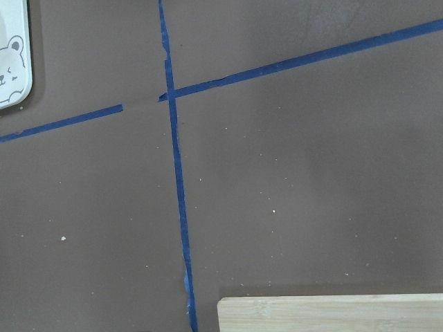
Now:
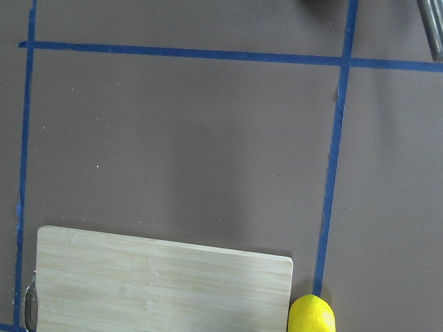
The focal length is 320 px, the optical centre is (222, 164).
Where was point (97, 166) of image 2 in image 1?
[273, 211]
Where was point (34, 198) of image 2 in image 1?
[202, 265]
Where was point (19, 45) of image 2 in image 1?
[159, 100]
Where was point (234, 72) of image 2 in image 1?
[433, 47]
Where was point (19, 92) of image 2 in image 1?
[166, 148]
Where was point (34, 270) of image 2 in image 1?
out of view
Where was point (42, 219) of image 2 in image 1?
[217, 291]
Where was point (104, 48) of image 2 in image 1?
[254, 73]
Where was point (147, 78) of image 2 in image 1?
[314, 90]
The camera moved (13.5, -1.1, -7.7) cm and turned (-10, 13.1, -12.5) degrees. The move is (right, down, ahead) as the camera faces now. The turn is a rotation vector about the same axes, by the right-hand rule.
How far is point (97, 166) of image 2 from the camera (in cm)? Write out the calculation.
In image 1: (273, 211)
Lens distortion: small
Corrected for the turn = (273, 211) rotated by (10, -13.1, 12.5) degrees = (194, 157)
Parallax in x = 194 - 97 = 97 px
Pixels from centre = 194 - 222 = -28 px
Depth = (focal length × move right - pixels from centre × move ahead) / parallax = (320 × 13.5 - (-28) × (-7.7)) / 97 = (4320 - 215.6) / 97 = 4104.4 / 97 = 42.3 cm
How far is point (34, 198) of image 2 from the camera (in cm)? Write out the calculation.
In image 1: (202, 265)
Lens distortion: small
Corrected for the turn = (202, 265) rotated by (10, -13.1, 12.5) degrees = (113, 195)
Parallax in x = 113 - 34 = 79 px
Pixels from centre = 113 - 222 = -109 px
Depth = (focal length × move right - pixels from centre × move ahead) / parallax = (320 × 13.5 - (-109) × (-7.7)) / 79 = (4320 - 839.3) / 79 = 3480.7 / 79 = 44.1 cm
